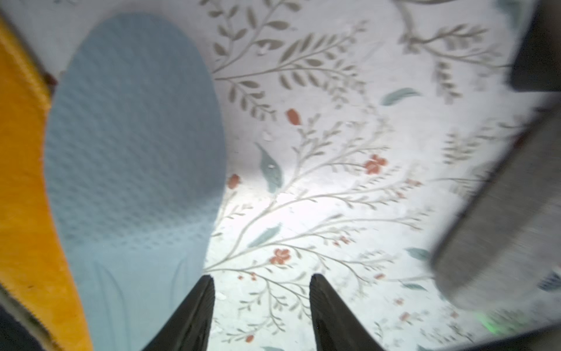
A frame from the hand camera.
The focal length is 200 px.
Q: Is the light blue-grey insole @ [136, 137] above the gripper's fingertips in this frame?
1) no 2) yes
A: 2
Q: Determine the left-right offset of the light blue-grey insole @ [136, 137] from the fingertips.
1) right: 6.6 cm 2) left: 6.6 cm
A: 2
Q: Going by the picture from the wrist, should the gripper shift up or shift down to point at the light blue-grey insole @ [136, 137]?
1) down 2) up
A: 2
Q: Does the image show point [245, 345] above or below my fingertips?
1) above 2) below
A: 2
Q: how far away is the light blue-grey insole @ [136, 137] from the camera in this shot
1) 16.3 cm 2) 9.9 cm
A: 2
